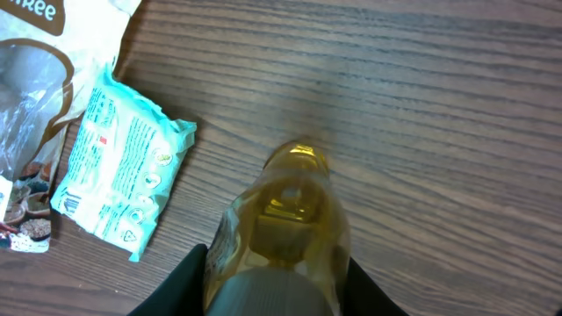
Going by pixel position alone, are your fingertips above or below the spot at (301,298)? above
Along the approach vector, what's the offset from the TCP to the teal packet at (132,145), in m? 0.095 m
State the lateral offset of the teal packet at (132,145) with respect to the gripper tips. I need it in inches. left 3.7 in
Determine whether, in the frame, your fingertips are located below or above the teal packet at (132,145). below
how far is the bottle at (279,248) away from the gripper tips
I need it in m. 0.020 m
